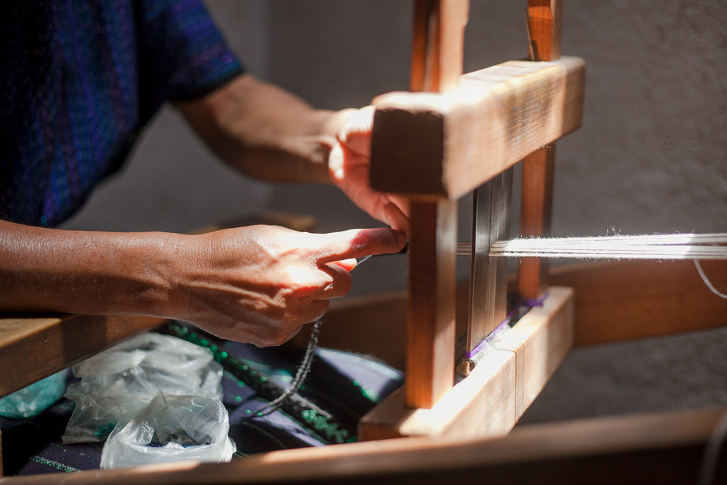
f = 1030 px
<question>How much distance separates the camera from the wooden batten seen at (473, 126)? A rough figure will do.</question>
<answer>66 centimeters from the camera.</answer>
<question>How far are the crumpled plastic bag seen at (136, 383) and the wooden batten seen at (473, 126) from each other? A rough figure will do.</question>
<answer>~39 centimeters</answer>
